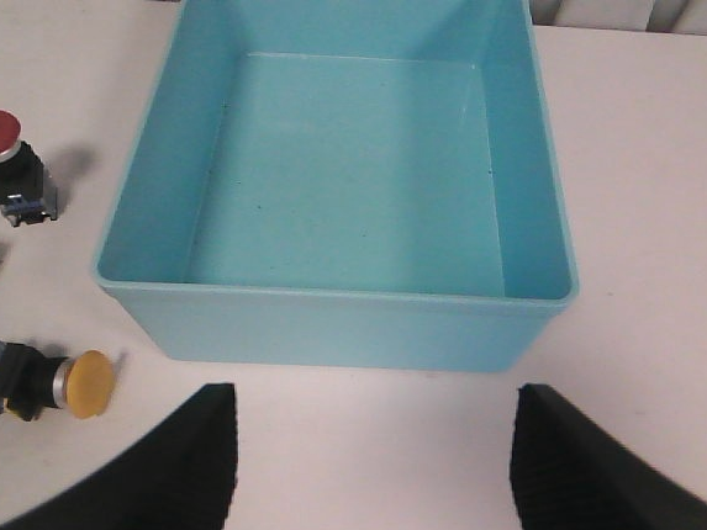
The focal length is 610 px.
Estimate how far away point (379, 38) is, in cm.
51.0
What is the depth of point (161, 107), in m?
0.367
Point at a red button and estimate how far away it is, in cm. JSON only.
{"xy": [16, 160], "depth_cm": 39.4}
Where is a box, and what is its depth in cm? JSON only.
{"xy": [342, 327], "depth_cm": 32.5}
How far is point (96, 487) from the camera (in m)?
0.076
